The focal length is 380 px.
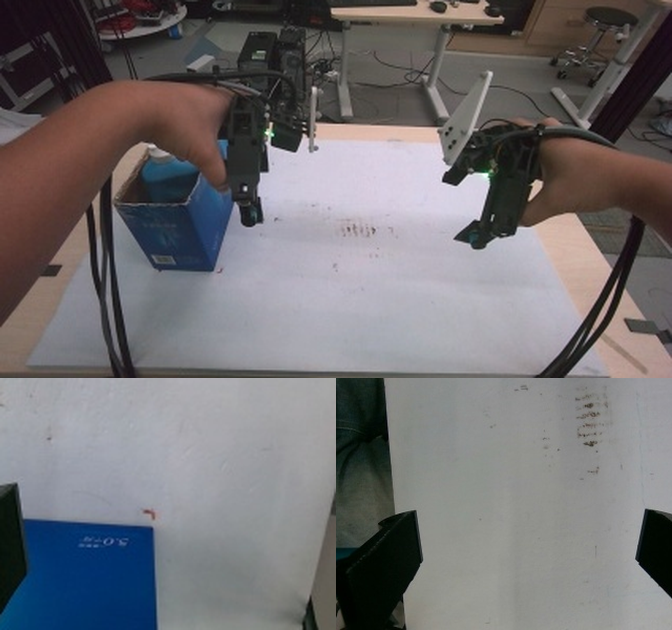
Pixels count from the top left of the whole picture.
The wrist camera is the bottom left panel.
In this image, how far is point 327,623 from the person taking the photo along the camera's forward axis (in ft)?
3.762

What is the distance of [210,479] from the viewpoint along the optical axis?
0.947 ft

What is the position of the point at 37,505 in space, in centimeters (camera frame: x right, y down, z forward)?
(-9.8, 0.1, 28.9)

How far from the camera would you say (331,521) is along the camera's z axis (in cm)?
100.7

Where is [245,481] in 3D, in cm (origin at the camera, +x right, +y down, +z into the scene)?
(5.9, -1.8, 29.1)

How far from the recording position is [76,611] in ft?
0.654

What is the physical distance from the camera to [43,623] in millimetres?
188

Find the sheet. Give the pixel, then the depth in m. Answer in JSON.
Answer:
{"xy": [169, 410], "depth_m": 0.268}

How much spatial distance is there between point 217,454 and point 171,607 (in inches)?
5.46

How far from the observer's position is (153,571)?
9.58 inches

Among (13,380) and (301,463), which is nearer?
(13,380)

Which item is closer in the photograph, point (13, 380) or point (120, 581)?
point (120, 581)

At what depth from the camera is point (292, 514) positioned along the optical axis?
11.97 inches

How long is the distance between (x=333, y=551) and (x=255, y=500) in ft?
2.794

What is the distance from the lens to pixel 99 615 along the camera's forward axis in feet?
0.655

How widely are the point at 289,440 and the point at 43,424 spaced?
178mm

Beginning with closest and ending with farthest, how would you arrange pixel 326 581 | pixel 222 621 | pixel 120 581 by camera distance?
pixel 120 581 → pixel 222 621 → pixel 326 581

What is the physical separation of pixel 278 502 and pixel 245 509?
2.7 centimetres
